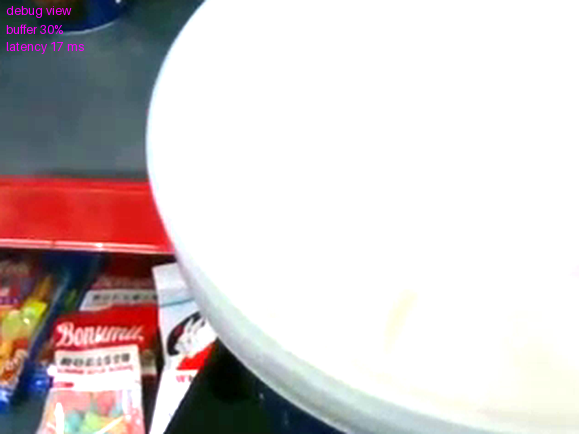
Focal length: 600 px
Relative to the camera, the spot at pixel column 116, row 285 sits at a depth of 809 mm.
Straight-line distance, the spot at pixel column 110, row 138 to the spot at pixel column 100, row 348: 424 mm.
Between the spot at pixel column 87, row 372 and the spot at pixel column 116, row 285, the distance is 133 mm.
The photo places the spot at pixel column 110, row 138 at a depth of 358 mm.
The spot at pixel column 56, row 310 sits 784 mm from the camera.
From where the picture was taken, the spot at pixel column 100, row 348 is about 717 mm away.
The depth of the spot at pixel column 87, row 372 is 708 mm.
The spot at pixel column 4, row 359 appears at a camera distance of 742 mm.
